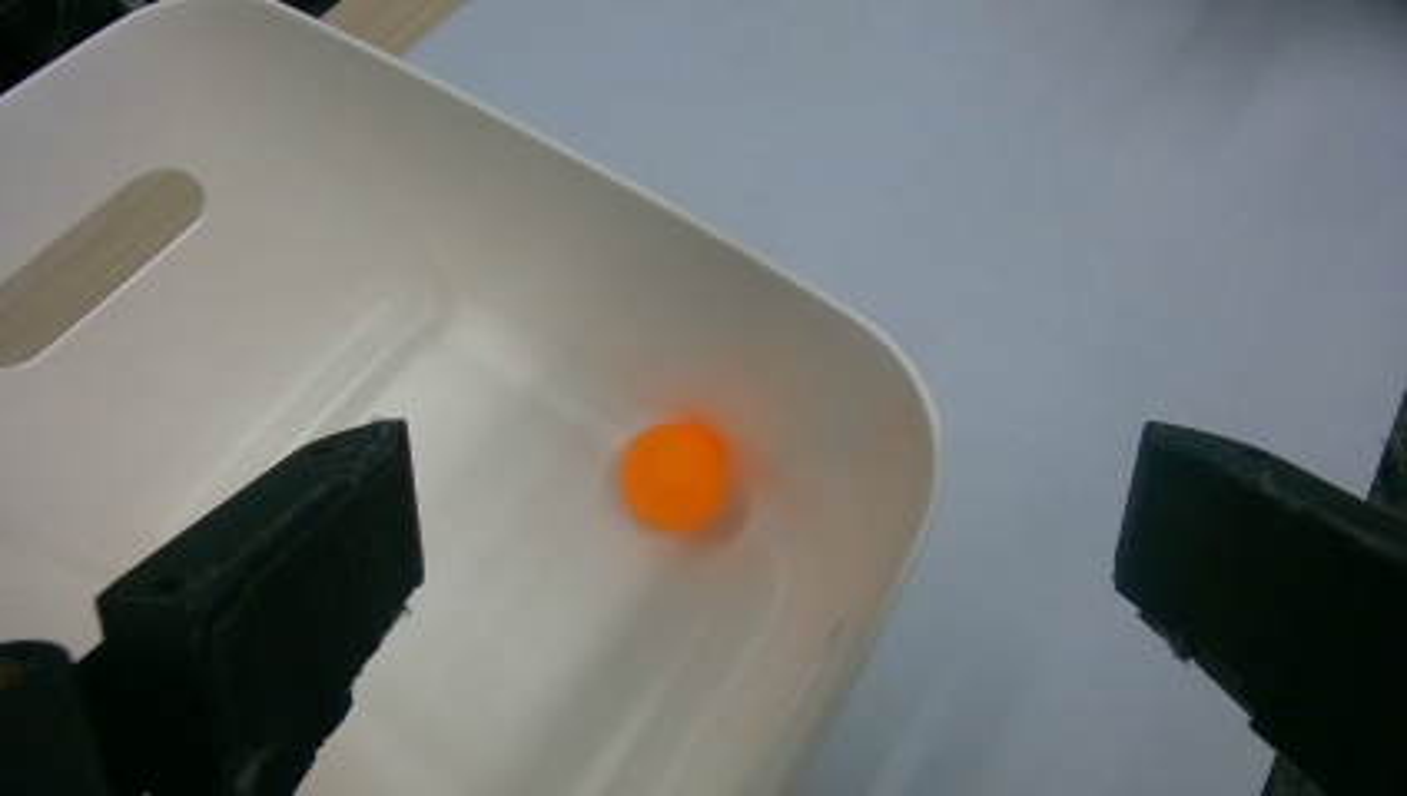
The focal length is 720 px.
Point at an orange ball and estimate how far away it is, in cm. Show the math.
Pixel: (675, 475)
Endpoints: (618, 477), (728, 477)
Size in the image = 728 - 618 = 110 px
Physical size ≈ 4.0 cm
Depth = focal length * physical size / size in the image = 720 * 4.0 / 110 = 26.2 cm
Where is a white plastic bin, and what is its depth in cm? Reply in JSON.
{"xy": [502, 250], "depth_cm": 25.1}
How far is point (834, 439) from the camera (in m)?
0.20
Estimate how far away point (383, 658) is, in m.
0.27
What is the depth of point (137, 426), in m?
0.27
